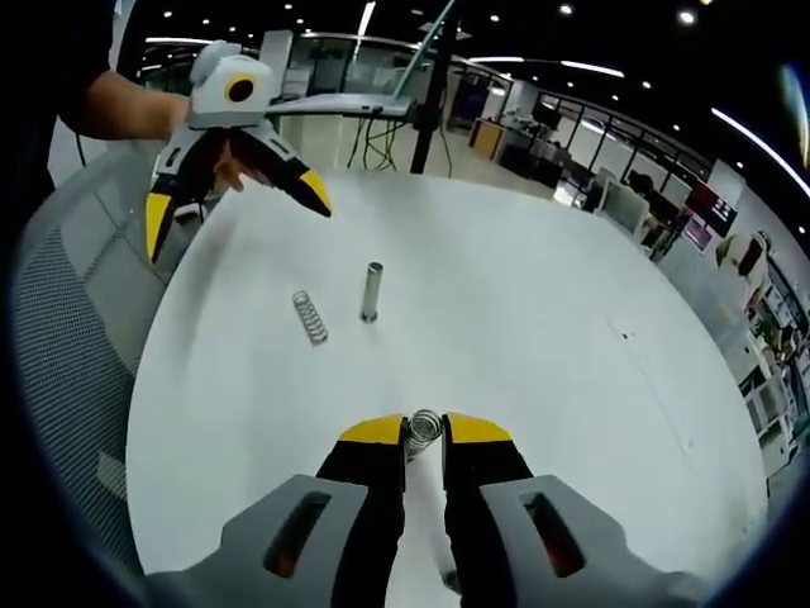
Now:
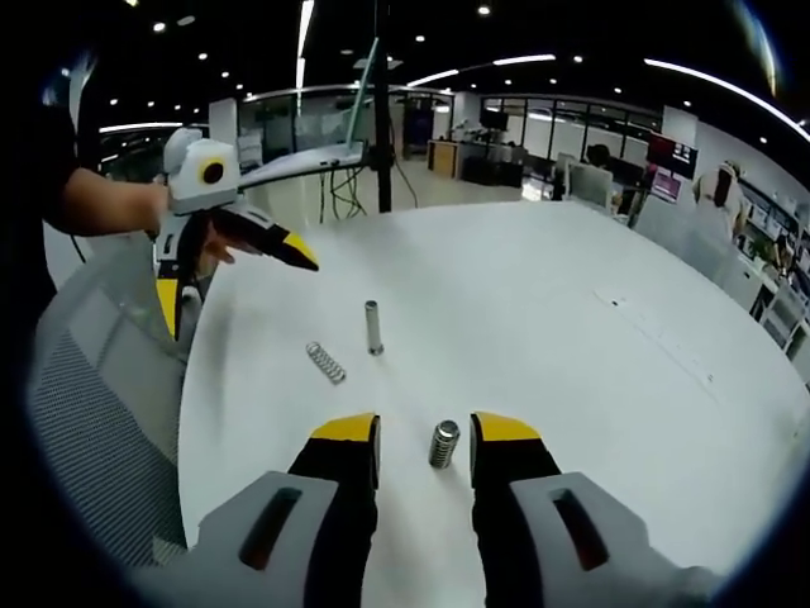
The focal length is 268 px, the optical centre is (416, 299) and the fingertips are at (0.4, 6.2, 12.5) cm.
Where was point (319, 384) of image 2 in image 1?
[298, 339]
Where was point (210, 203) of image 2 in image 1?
[231, 122]
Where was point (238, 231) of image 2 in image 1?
[255, 157]
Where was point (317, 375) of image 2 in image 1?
[297, 329]
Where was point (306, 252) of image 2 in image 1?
[322, 195]
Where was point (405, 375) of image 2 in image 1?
[393, 352]
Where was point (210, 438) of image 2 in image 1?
[175, 365]
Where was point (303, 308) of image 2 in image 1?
[303, 252]
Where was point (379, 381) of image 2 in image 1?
[363, 350]
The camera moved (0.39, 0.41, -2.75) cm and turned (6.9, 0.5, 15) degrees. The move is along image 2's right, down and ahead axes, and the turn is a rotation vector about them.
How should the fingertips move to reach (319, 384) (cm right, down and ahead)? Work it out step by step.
Same point in image 1: (298, 339)
Lens distortion: too large to triangulate
Depth by eye ≈ 22.7 cm
Right of the camera ≈ -8.9 cm
Down from the camera ≈ 7.8 cm
Offset = (right, down, depth) - fingertips = (-8.9, 7.8, 22.7) - (0.4, 6.2, 12.5) = (-9.3, 1.6, 10.2) cm
Between the fingers? no
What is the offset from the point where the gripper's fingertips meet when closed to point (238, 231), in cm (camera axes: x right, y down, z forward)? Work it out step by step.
Same point in image 1: (255, 157)
Lens distortion: too large to triangulate
Depth by eye ≈ 23.0 cm
Right of the camera ≈ -18.7 cm
Down from the camera ≈ -7.2 cm
Offset = (right, down, depth) - fingertips = (-18.7, -7.2, 23.0) - (0.4, 6.2, 12.5) = (-19.1, -13.4, 10.5) cm
Between the fingers? no
